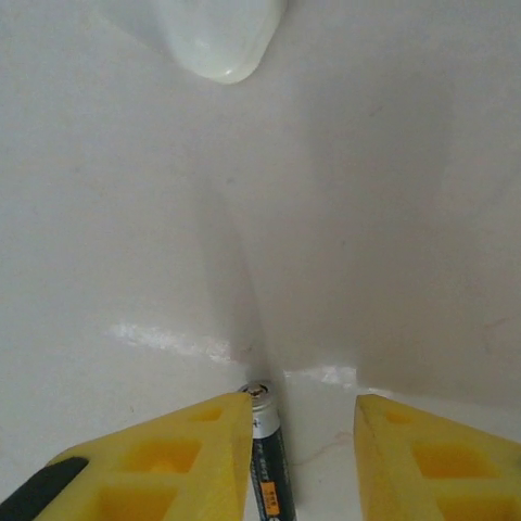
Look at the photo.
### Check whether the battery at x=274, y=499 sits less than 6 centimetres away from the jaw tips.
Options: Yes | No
Yes

